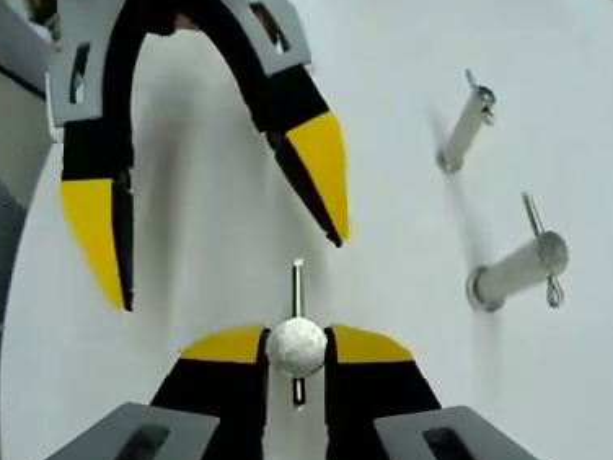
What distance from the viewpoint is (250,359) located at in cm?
8.8

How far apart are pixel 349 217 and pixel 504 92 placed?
0.591 ft

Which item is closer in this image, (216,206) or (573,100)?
(216,206)

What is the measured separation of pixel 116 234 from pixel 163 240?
0.276ft

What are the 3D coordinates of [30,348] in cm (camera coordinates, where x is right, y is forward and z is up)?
(-16.7, 15.5, -8.3)

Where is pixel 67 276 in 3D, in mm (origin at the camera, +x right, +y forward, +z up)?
(-145, 176, -35)

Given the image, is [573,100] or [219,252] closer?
[219,252]

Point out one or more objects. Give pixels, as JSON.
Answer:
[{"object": "thin cotter pin", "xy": [299, 284]}]

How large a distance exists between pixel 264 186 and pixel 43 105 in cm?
21.7

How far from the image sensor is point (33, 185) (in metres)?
0.22

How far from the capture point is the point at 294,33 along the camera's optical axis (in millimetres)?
119

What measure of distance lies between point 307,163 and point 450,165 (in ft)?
0.41

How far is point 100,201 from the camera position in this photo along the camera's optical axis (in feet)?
0.33

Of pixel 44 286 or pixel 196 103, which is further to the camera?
pixel 196 103

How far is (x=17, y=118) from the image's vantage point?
0.657ft

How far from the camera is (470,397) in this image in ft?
0.50

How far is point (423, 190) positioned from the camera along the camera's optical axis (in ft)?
0.66

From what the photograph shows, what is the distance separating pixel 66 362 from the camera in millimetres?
155
